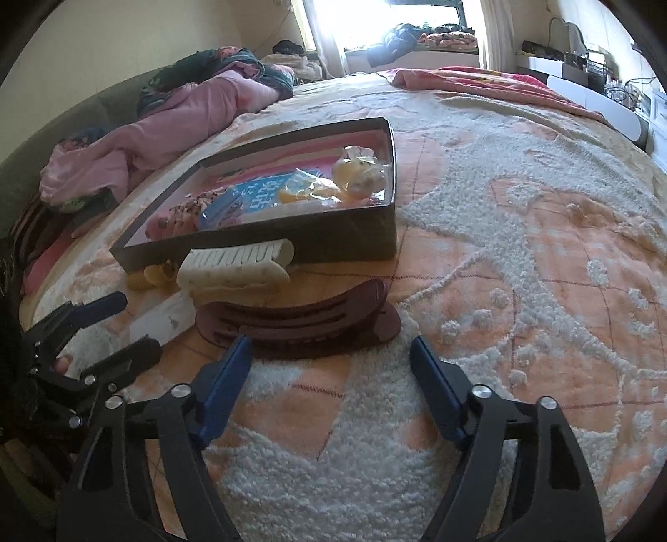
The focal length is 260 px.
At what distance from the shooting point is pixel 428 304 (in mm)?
128

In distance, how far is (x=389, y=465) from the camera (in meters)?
0.07

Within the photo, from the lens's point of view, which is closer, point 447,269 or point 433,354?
point 433,354

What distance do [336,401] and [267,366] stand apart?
0.04 meters

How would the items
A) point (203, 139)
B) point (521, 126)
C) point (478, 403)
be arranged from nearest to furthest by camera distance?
point (478, 403) < point (521, 126) < point (203, 139)

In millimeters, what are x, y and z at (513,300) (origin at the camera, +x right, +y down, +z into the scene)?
(100, 14, 114)

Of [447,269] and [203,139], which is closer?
[447,269]

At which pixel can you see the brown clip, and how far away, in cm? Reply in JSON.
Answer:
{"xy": [300, 321], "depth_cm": 12.7}

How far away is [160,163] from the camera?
62.6cm

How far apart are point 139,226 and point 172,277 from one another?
0.447ft

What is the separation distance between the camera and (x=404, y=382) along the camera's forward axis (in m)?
0.10

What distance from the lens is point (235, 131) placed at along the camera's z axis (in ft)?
2.10

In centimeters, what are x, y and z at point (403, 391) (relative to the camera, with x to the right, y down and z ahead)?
(3.1, 4.9, 9.7)

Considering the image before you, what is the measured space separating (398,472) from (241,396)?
0.257 feet

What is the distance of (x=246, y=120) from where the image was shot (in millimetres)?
695

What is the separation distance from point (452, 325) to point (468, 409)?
2.17 inches

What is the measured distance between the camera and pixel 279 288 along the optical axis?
15.8cm

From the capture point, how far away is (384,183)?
18.7 centimetres
